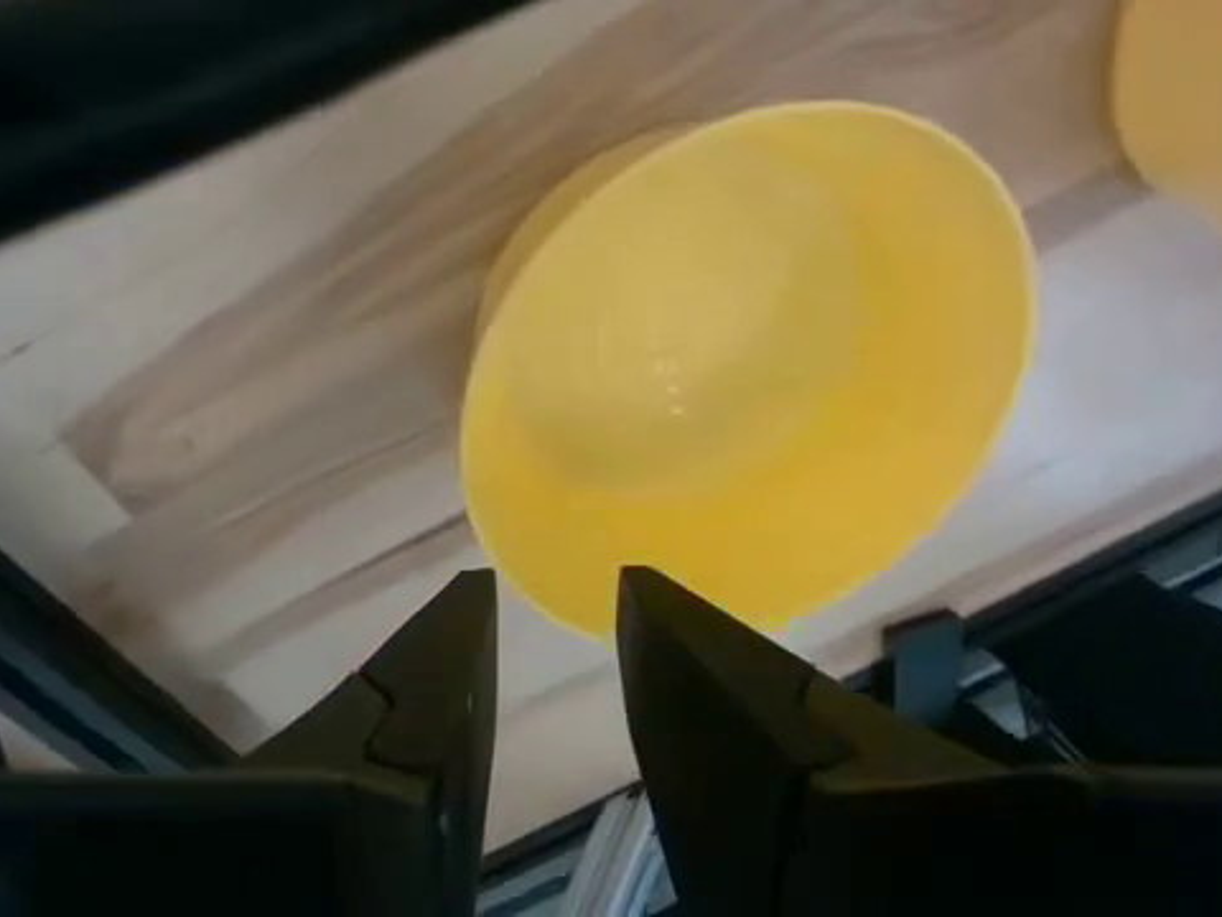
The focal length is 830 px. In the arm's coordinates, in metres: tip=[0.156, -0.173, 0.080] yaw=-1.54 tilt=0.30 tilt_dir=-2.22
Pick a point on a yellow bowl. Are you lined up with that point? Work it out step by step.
Yellow bowl: at (757, 314)
Going straight down, the gripper lands at: (474, 422)
Offset right in the picture ≈ 0.077 m
Offset up in the picture ≈ 0.003 m
Picture right, in the arm's axes = (cos(yaw), sin(yaw)) = (cos(-1.54), sin(-1.54)) = (0.031, -1.000)
Picture up, in the arm's axes = (-sin(yaw), cos(yaw)) = (1.000, 0.031)
Move = offset right × picture right + offset up × picture up = 0.077 × (0.031, -1.000) + 0.003 × (1.000, 0.031) = (0.005, -0.077) m
Target = tip + move = (0.156, -0.173) + (0.005, -0.077) = (0.161, -0.250) m
Length of the move = √(0.005² + (-0.077)²) = 0.077 m
Lined up (within 0.02 m)? 0.077 ≥ 0.02, so no
